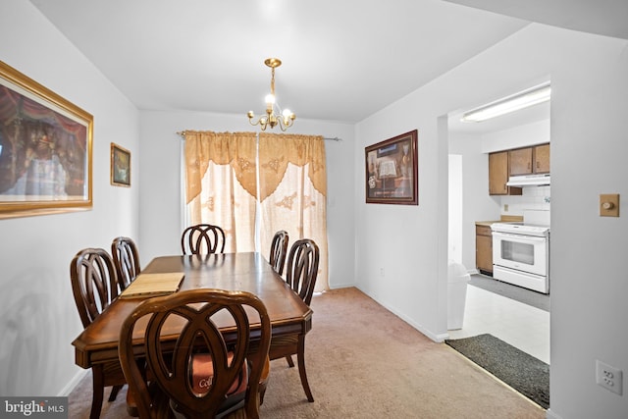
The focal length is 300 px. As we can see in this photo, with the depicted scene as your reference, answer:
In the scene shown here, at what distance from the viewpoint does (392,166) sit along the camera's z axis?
355 cm

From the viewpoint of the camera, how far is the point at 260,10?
178 cm

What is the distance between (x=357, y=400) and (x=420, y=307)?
1.37 metres

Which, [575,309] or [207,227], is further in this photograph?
[207,227]

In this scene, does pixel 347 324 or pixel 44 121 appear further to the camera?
pixel 347 324

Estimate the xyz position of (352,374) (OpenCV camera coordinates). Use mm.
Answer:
(297, 1263, 2303)

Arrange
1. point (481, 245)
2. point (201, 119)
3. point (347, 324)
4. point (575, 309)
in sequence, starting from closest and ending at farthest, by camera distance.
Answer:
1. point (575, 309)
2. point (347, 324)
3. point (201, 119)
4. point (481, 245)

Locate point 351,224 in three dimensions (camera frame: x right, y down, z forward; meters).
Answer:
(0.58, 0.22, 4.59)

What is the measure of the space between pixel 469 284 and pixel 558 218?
3.34 meters

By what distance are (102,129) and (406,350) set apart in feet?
11.0

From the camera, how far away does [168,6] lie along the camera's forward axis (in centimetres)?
174

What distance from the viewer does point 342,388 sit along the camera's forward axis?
7.00ft

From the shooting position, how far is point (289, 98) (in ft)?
11.0

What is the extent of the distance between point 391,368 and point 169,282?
5.87ft

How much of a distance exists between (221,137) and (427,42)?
2.69 meters

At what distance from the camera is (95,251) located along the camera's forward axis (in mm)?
1710

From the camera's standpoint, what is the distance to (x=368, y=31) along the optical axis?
2010 mm

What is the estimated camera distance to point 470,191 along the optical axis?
5301mm

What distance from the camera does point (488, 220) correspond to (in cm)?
543

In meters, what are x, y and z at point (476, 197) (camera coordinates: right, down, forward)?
(2.89, -0.21, 5.34)

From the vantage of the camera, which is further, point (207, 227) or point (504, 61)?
point (207, 227)

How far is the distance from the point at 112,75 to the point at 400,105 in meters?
2.88

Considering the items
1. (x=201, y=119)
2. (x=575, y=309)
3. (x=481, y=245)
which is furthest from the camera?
(x=481, y=245)
